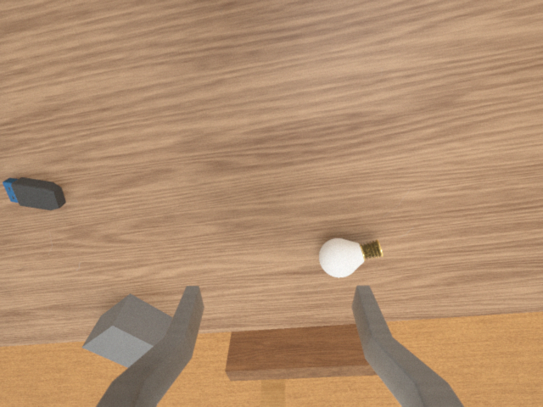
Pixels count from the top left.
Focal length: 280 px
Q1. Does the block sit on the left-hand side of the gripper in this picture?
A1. Yes

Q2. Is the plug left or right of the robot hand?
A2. Left

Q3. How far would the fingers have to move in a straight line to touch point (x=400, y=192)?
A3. ~12.1 cm

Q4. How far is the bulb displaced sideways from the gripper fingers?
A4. 5.0 cm right

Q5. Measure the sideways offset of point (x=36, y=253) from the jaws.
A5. 21.2 cm left

